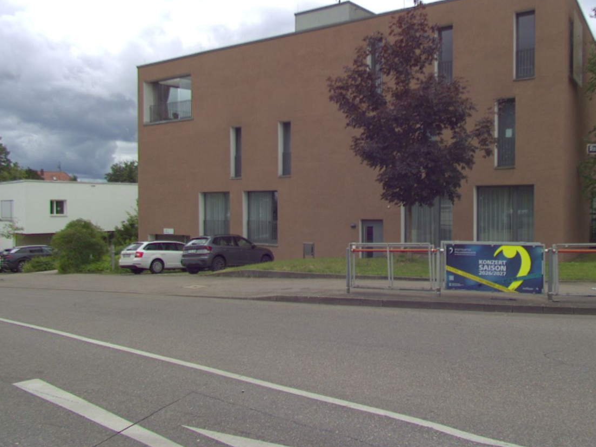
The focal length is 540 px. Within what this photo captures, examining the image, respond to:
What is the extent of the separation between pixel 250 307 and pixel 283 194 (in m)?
14.7

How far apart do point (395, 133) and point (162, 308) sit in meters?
8.21

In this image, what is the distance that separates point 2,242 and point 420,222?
4639 cm

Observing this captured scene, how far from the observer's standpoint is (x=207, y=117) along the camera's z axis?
28789 mm

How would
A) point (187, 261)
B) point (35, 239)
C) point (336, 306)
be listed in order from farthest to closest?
point (35, 239), point (187, 261), point (336, 306)

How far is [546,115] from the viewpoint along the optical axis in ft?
62.1

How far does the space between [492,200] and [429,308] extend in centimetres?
1206

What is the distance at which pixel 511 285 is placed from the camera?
32.6 ft

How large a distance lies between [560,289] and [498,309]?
122 centimetres

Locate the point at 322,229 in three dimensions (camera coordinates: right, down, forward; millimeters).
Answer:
(1126, 262, 24671)

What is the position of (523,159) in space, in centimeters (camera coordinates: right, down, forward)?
(832, -231, 1943)

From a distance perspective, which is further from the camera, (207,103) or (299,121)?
(207,103)

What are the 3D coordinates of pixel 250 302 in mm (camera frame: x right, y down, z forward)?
(-1095, 1777, 12609)

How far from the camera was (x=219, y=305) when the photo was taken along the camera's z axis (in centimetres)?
1203

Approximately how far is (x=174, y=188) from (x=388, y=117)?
17.6 meters

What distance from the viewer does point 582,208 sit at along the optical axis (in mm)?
22396

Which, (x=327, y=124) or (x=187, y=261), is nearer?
(x=187, y=261)

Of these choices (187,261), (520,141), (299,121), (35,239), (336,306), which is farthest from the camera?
(35,239)

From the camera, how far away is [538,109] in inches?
751

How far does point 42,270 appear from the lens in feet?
115

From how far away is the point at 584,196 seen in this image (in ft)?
69.1

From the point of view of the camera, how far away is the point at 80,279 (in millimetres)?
25470

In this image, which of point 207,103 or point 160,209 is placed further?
point 160,209
